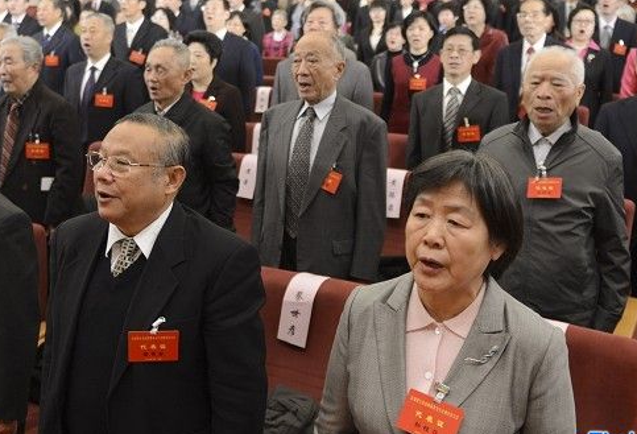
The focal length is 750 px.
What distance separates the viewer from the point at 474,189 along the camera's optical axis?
138cm

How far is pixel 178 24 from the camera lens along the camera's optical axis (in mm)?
8927

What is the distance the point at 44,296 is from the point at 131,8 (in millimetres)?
3755

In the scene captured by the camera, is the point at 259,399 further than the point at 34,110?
No

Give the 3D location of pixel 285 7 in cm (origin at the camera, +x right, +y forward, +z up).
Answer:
(-45, 1019, 286)

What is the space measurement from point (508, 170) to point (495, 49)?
398cm

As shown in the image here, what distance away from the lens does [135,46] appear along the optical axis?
6115mm

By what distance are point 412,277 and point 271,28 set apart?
8763mm

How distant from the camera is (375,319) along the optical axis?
1.48m

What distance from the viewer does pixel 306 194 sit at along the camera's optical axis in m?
2.82

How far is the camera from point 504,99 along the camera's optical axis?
12.4 feet

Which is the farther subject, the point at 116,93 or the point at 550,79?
the point at 116,93

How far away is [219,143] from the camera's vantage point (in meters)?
3.05

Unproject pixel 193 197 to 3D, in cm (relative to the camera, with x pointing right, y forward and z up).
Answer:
(-50, 302, 8)

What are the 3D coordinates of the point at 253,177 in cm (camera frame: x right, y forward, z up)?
(-32, 373, 20)

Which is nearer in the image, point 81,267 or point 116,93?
point 81,267

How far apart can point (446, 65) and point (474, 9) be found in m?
2.54

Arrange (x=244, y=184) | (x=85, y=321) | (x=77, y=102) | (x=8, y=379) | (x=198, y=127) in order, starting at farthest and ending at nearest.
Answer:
(x=77, y=102), (x=244, y=184), (x=198, y=127), (x=8, y=379), (x=85, y=321)

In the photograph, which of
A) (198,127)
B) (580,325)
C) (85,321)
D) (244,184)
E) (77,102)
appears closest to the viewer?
(85,321)

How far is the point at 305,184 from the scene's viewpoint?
9.33 feet

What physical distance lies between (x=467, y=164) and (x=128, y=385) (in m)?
0.88

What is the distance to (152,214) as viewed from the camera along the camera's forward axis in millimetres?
1742

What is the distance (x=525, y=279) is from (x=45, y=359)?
1.50 meters
